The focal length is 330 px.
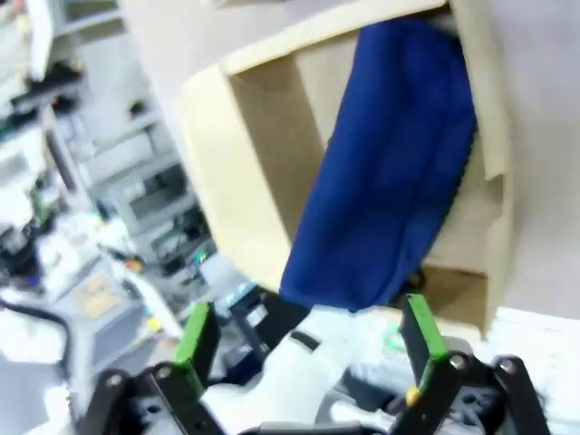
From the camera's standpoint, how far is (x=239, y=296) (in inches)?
88.51

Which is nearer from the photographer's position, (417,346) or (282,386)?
(417,346)

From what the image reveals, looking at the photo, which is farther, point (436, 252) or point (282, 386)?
point (282, 386)

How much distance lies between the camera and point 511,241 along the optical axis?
0.782ft

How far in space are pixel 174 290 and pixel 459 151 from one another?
2.167m

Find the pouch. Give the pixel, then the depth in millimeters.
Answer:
(390, 200), 213 millimeters

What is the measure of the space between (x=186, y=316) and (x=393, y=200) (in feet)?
6.872

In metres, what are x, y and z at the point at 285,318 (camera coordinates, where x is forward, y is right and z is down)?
(2.092, -0.032, 0.614)

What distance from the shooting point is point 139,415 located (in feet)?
0.296

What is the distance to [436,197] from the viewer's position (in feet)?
0.680

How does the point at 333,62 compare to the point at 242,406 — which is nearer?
the point at 333,62

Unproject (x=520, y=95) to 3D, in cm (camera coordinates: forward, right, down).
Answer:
(17.8, 16.1, -9.0)

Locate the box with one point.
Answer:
(264, 181)

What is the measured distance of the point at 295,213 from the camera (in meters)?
0.312

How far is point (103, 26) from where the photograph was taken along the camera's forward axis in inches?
44.79

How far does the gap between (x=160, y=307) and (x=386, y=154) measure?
216.1cm

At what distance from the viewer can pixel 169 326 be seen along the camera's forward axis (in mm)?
2103

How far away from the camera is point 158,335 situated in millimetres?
2331

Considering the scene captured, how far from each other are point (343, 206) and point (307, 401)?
35.7cm
